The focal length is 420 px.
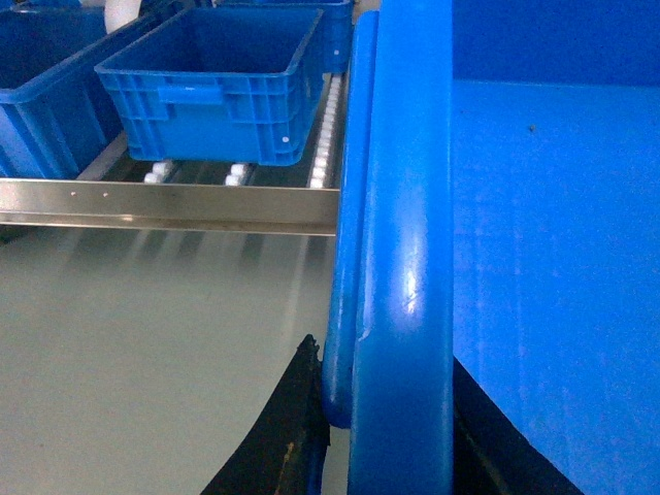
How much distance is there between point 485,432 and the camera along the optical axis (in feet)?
0.23

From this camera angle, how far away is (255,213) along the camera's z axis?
27.54 inches

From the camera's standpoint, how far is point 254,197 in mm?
674

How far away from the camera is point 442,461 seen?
66 millimetres

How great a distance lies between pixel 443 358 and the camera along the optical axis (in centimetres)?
6.7

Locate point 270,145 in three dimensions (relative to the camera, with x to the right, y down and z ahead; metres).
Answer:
(-0.120, -0.190, 0.705)

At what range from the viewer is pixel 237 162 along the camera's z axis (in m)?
0.75

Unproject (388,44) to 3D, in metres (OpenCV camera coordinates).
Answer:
(0.010, -0.044, 0.085)

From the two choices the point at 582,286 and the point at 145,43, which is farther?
the point at 145,43

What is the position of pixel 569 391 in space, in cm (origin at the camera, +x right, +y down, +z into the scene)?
(11.6, 6.8, 21.0)

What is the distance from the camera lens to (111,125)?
756mm

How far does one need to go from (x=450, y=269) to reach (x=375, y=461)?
0.03 metres

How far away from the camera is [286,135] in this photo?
69.7 cm

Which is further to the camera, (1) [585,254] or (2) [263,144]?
(2) [263,144]

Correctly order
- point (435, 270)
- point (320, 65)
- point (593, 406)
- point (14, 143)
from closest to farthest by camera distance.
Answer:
point (435, 270) → point (593, 406) → point (14, 143) → point (320, 65)

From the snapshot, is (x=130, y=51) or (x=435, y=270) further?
(x=130, y=51)

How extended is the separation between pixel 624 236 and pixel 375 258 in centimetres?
23.4

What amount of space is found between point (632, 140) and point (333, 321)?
277 millimetres

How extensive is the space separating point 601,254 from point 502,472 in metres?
0.22

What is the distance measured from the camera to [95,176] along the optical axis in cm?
67.1

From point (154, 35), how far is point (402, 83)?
2.822 ft

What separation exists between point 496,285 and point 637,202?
0.358 feet

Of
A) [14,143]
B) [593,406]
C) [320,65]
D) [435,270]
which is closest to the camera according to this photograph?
[435,270]
